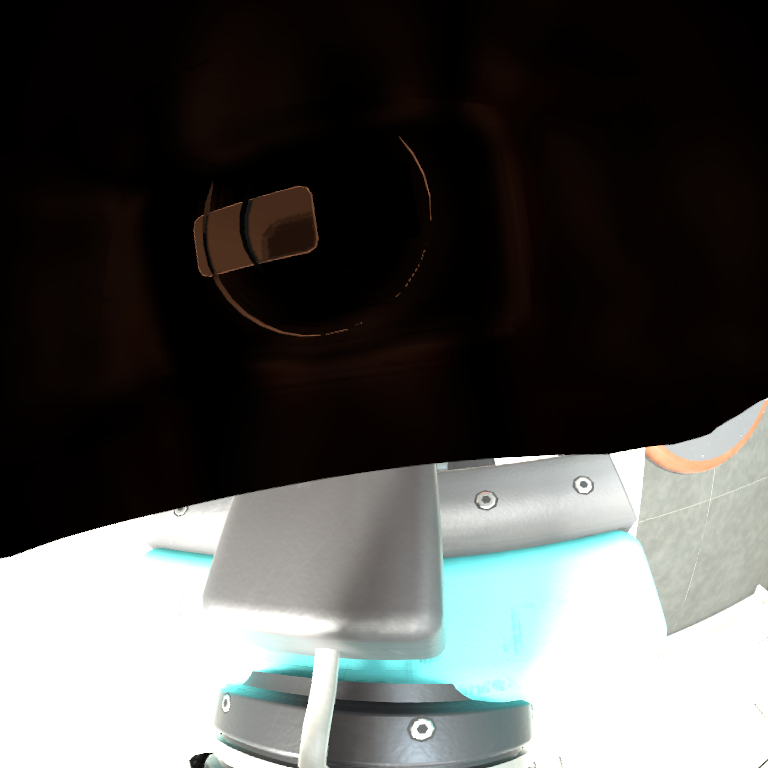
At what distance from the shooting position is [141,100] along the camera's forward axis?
27 millimetres

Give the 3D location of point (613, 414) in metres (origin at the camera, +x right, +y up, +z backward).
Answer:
(0.015, -0.002, -0.020)

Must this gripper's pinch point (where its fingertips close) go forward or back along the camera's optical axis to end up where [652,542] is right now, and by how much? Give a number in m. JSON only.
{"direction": "forward", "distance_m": 0.917}

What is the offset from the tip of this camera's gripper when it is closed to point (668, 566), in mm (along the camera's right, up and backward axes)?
(1207, -791, -918)

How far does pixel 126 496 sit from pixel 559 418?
2.9cm

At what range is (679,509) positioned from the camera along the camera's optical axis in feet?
3.439

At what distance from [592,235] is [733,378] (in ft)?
0.069

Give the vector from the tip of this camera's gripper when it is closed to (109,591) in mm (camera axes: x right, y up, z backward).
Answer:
(-236, -192, -53)

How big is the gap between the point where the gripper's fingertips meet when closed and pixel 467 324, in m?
0.102

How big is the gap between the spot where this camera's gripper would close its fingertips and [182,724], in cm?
43.5

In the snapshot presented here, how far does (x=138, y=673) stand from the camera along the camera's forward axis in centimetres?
20.3

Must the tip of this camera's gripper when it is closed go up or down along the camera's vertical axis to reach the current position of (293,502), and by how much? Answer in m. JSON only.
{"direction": "down", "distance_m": 0.032}

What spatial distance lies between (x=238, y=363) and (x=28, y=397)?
37 mm

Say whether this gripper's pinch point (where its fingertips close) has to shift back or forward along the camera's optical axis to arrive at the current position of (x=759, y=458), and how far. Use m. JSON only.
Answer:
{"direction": "forward", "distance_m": 0.814}

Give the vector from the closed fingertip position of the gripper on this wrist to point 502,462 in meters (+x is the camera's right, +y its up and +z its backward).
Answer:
(0.109, -0.090, -0.168)

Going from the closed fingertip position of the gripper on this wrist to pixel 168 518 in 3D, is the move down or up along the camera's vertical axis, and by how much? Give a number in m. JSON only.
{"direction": "down", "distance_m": 0.048}

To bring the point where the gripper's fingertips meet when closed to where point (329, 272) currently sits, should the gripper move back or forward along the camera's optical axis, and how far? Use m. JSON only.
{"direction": "back", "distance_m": 0.100}

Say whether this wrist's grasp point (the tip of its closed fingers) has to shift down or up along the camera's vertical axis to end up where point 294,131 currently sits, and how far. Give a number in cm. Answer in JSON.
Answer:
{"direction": "up", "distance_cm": 2.5}

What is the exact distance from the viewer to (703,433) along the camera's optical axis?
13 millimetres

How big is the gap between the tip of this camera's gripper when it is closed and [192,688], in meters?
0.421
